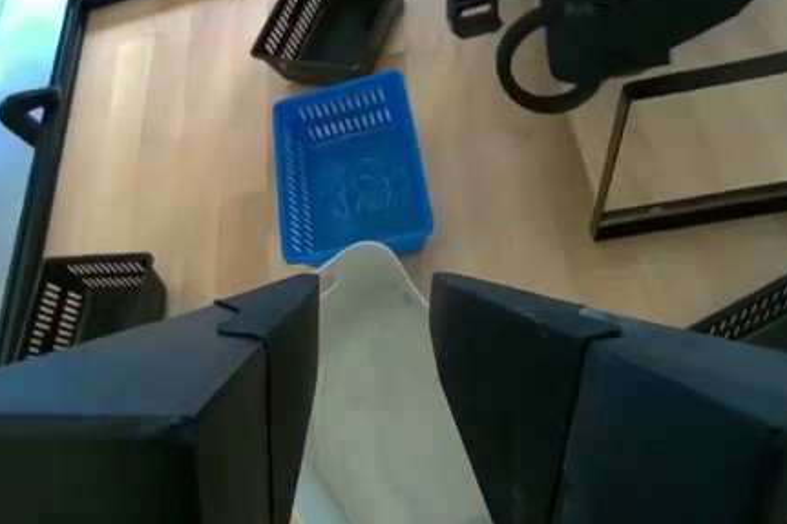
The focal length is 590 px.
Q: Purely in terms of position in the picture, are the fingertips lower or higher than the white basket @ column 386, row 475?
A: higher
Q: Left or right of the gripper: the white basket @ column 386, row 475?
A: right
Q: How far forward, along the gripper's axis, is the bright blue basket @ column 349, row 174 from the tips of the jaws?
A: roughly 16.3 inches
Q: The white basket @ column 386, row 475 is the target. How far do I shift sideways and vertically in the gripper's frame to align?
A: right: 1.3 inches / down: 9.9 inches
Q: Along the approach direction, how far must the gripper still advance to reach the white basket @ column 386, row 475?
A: roughly 8.5 inches
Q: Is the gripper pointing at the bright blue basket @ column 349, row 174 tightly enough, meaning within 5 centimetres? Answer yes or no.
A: no
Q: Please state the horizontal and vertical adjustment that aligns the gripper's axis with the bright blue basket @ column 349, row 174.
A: right: 0.5 inches / down: 3.9 inches
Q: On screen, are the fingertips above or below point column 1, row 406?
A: above
